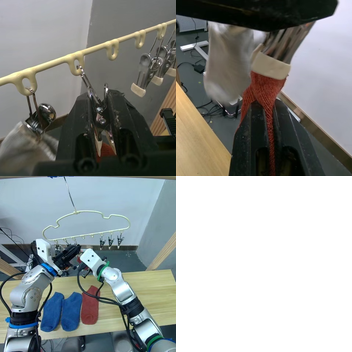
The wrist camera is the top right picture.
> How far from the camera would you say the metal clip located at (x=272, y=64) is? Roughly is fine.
~7 cm
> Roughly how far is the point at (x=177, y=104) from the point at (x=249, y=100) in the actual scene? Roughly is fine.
~25 cm
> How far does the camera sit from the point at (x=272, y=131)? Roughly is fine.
~7 cm
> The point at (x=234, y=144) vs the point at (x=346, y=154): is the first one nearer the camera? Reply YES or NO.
YES
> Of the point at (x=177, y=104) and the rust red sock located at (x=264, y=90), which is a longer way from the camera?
the point at (x=177, y=104)
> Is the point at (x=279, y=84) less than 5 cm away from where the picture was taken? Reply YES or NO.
NO
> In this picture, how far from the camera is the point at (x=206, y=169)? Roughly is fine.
~21 cm
